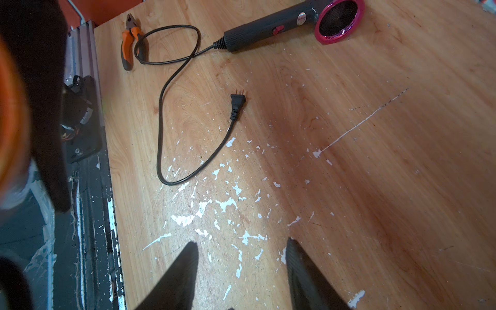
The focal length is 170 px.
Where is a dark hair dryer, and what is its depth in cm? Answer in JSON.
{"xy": [336, 16], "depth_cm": 30.1}
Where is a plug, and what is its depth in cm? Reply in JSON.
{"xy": [238, 99], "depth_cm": 30.9}
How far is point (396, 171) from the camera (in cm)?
24.1
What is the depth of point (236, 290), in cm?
23.3
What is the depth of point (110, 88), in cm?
39.9
